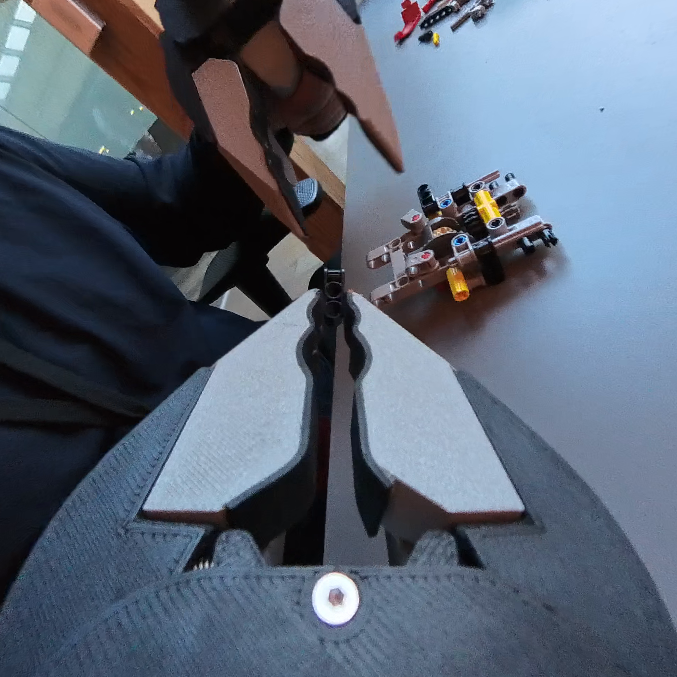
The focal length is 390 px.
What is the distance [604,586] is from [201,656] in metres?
0.054

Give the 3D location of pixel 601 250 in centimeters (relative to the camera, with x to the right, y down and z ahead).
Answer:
(10.3, -3.5, 15.3)

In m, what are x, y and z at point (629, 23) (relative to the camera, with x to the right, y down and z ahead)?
(0.155, -0.169, 0.206)

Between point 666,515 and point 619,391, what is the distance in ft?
0.120

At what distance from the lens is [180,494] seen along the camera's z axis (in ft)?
0.218

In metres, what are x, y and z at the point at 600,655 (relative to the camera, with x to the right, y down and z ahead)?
(0.030, 0.037, 0.046)

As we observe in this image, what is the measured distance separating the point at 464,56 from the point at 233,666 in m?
0.408

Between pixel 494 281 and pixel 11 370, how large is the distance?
11.56 inches

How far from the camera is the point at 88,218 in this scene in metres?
0.328

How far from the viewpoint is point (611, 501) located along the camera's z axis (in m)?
0.113

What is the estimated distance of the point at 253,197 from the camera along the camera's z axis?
1.395 feet

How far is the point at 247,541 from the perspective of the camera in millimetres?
59

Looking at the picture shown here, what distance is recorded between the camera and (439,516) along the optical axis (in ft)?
0.212

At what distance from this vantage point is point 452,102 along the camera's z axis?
29.6cm

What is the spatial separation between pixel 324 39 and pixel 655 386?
18.7 centimetres

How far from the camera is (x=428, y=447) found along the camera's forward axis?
0.076 metres

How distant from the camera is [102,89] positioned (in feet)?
10.616
